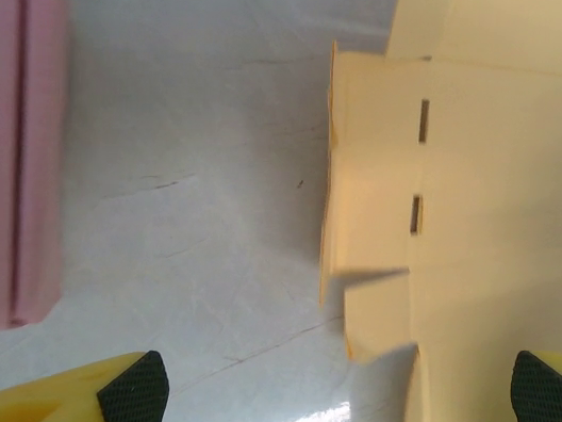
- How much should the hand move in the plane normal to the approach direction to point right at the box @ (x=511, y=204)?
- 100 mm to the right; 25 mm down.
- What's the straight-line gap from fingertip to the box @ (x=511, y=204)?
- Approximately 179 mm.
